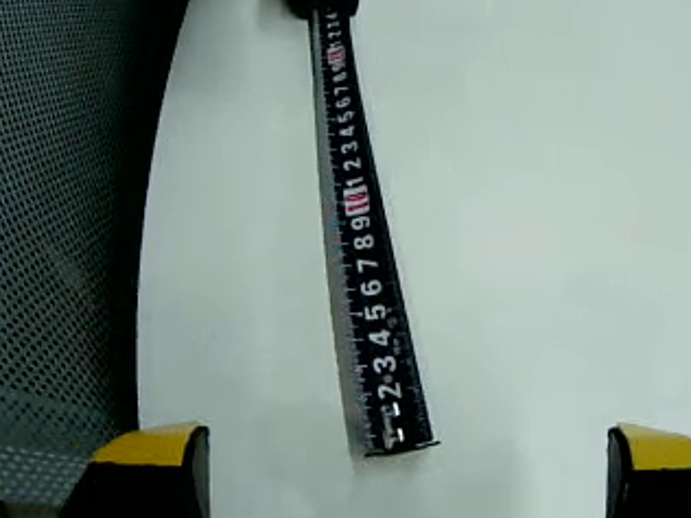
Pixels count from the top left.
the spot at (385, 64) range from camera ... 248 mm
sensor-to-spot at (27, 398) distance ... 134 mm
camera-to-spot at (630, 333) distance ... 174 mm
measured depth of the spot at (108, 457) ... 78 mm
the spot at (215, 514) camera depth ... 152 mm
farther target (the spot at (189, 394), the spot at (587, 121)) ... The spot at (587, 121)
